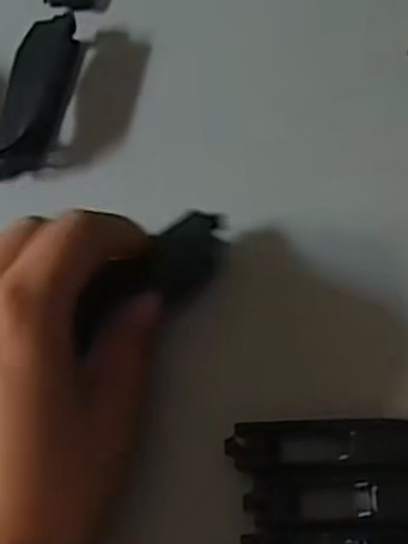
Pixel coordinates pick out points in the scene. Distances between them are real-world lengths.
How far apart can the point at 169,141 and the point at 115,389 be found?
12.7 centimetres

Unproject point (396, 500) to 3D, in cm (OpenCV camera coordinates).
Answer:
(6.2, 7.4, 25.8)

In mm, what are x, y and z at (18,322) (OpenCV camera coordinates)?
(-51, 14, 221)

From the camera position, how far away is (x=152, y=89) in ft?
1.150

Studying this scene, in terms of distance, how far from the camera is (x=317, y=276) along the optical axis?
0.310m

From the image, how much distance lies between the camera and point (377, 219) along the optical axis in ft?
1.052

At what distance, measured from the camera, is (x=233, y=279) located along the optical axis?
30.3 centimetres

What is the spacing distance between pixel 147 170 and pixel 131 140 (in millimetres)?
18

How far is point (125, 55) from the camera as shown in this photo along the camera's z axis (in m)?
0.359

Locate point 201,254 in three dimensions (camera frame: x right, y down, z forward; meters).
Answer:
(-0.001, -0.006, 0.300)

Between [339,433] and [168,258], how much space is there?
0.086 m

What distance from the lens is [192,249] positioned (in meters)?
0.298

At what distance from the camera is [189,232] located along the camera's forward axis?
0.299 m

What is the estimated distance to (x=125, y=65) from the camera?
1.169 feet

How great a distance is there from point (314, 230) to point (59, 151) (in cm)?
10.7

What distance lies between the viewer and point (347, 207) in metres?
0.324

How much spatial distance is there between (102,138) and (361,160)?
10.5 cm
